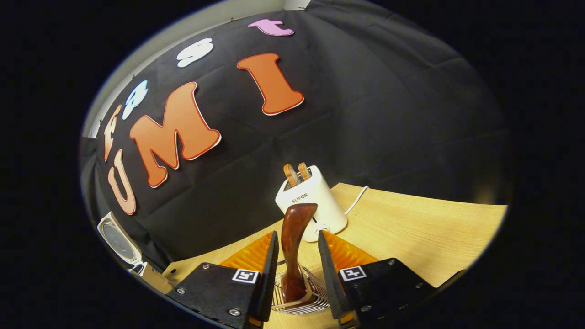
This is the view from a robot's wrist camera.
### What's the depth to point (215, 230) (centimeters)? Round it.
Approx. 42 cm

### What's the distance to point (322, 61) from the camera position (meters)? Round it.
Approx. 0.42 m

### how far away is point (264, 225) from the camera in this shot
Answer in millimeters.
Approx. 478 mm

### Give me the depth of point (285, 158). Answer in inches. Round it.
Approx. 18 in

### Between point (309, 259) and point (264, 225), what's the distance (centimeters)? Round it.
Approx. 26 cm

